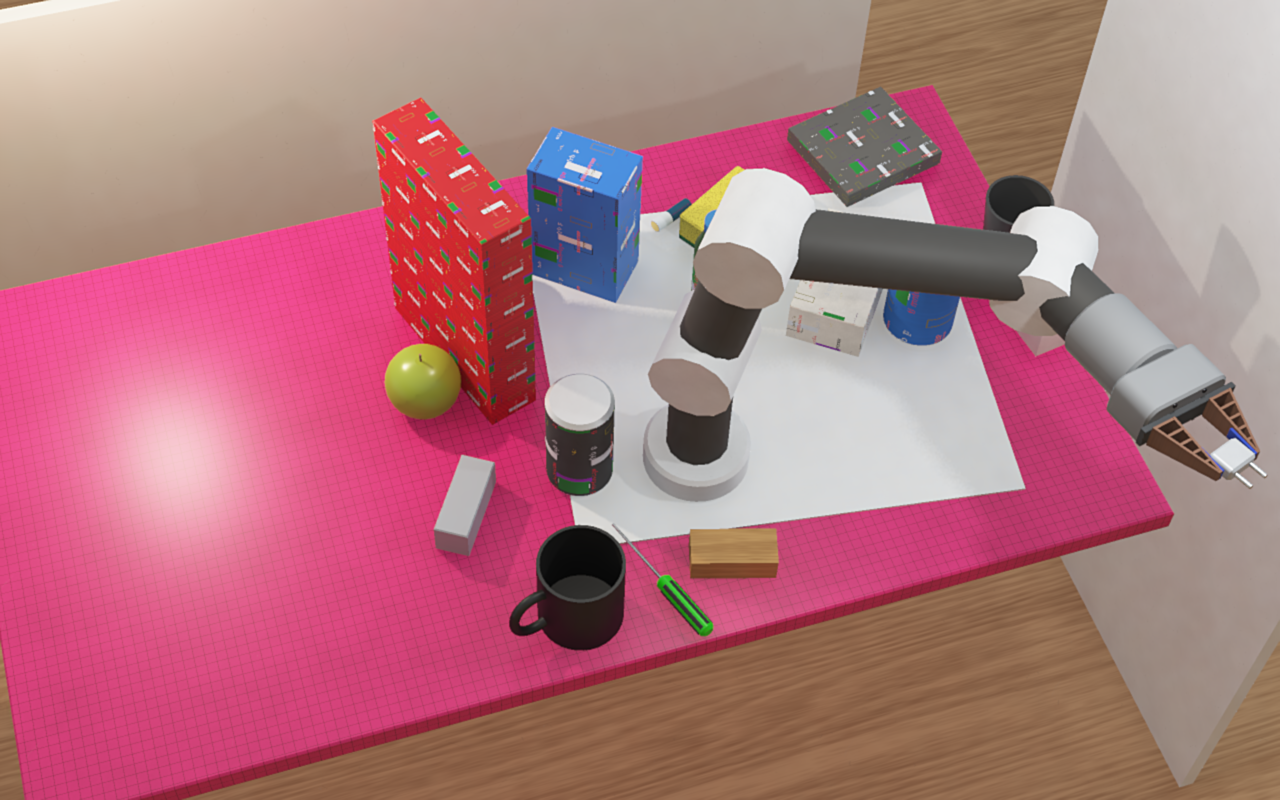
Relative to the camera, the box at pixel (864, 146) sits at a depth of 2.18 meters.
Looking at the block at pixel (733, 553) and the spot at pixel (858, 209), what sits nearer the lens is the block at pixel (733, 553).
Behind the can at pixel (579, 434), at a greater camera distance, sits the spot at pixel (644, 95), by 0.60 meters.
